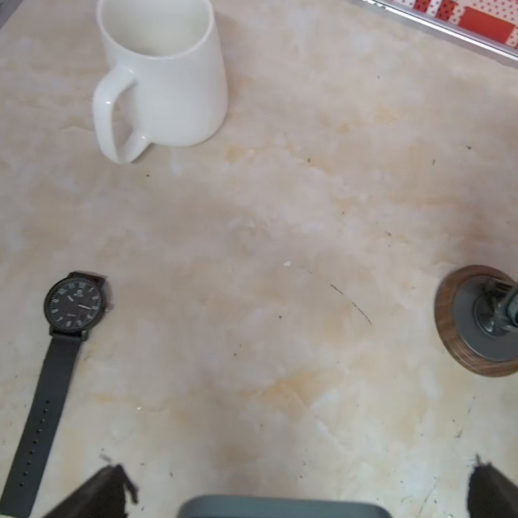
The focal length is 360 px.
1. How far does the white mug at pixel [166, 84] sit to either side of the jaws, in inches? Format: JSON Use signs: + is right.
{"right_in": -3.6}
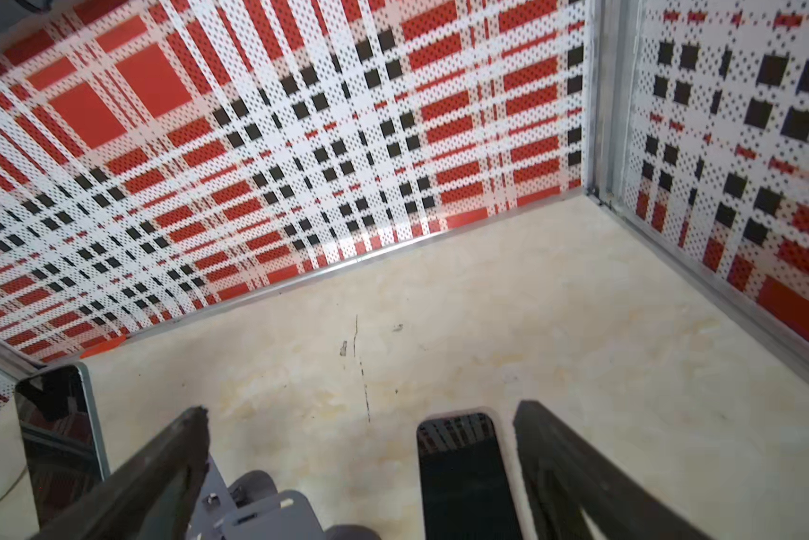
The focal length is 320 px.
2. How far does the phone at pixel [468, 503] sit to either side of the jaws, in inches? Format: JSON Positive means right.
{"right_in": 3.4}
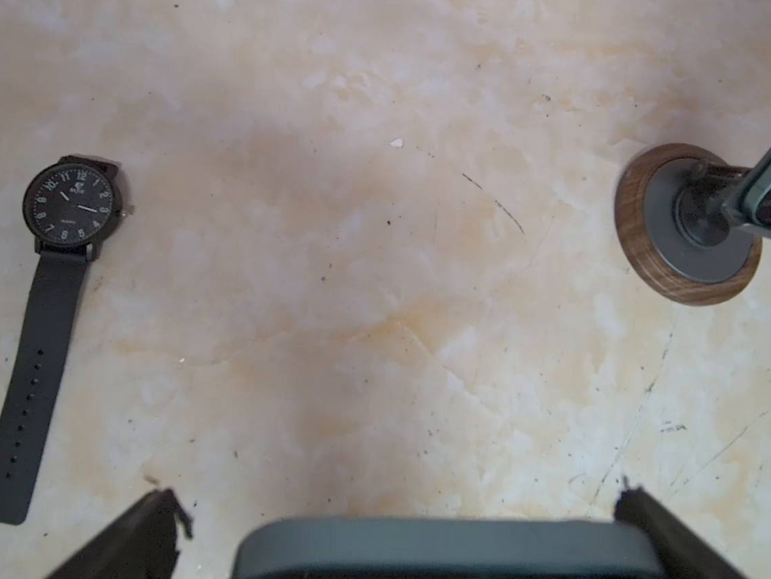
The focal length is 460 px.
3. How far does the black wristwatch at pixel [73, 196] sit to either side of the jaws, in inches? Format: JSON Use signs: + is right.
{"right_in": -6.0}
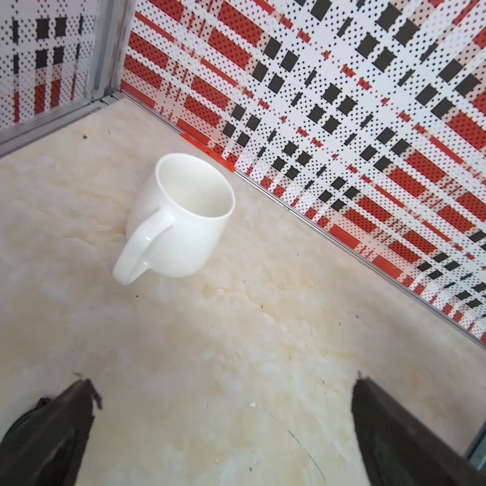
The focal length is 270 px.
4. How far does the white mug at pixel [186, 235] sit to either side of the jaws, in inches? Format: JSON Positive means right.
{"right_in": -1.2}
